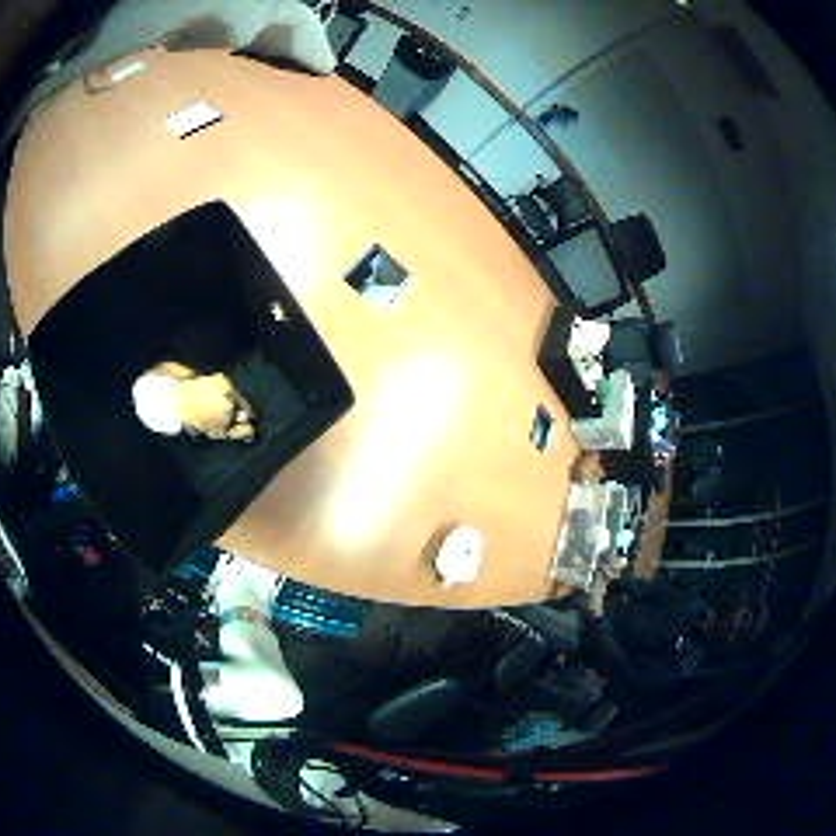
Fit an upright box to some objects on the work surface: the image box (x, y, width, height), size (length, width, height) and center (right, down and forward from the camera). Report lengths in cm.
white round object: [435, 526, 49, 59], [13.4, 11.5, 10.1], [9.0, 33.7, 63.5] cm

